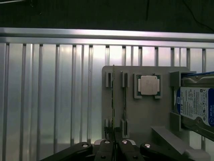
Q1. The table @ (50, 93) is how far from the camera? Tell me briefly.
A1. 31 cm, roughly.

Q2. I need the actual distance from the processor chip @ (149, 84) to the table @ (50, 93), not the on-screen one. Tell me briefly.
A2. 23 cm

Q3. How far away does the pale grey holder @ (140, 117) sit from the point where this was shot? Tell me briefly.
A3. I'd estimate 31 cm.

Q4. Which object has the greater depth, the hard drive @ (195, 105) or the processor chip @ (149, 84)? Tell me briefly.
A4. The processor chip is further.

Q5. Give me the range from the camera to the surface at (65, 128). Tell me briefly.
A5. About 31 cm from the camera.

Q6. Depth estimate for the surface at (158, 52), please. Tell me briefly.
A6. Depth: 32 cm.

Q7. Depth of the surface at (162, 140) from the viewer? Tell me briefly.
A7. Approximately 25 cm.

